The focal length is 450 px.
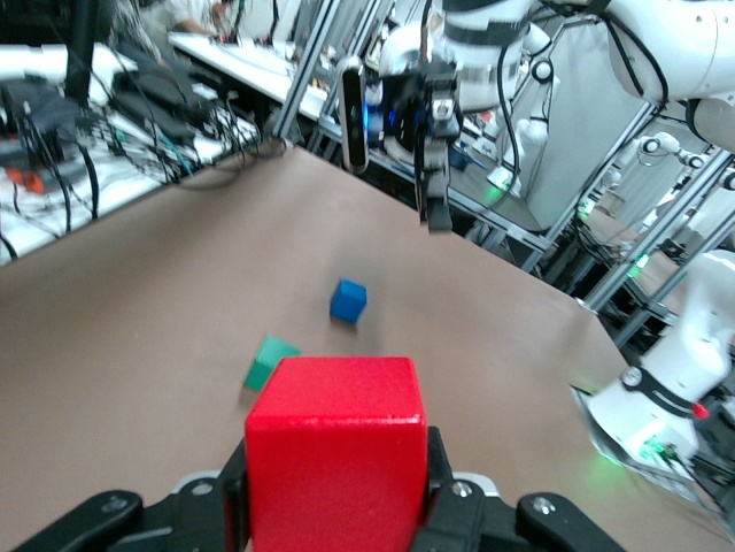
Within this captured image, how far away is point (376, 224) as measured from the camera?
1.222 metres

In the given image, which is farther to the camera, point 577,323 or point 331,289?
point 577,323

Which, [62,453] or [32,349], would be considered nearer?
[62,453]

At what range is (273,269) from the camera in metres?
0.793

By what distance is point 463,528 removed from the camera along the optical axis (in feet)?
0.313

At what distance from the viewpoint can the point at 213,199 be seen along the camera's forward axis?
0.898 meters

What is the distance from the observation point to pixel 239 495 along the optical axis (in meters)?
0.122

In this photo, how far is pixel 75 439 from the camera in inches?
15.80

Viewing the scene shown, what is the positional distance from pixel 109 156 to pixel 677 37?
898 mm

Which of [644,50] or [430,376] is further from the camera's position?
[430,376]

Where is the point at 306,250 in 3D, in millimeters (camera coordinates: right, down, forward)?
(-133, -63, 911)

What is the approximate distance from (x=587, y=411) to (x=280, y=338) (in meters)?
0.674

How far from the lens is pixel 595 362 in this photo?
1170 mm

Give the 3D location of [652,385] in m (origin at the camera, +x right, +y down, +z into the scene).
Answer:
(0.534, 0.198, 0.835)

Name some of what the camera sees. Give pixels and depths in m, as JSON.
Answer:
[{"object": "blue block", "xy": [348, 299], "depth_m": 0.736}, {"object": "red block", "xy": [335, 454], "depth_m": 0.117}]

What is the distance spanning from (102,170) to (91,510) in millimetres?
834

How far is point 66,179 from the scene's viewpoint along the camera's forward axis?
2.256 feet

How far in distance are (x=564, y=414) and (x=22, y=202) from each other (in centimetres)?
97.7
